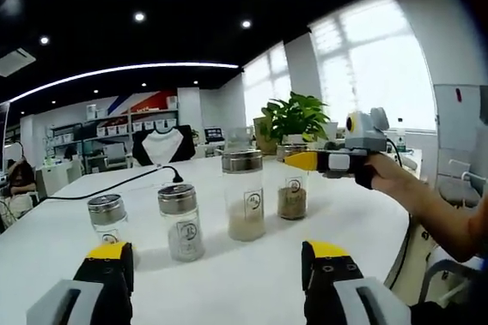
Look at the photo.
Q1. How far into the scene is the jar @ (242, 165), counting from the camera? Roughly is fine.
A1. 0.22 m

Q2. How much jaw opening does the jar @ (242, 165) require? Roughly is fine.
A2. 0.05 m

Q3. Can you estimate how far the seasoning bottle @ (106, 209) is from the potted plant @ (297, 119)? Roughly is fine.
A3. 0.90 m

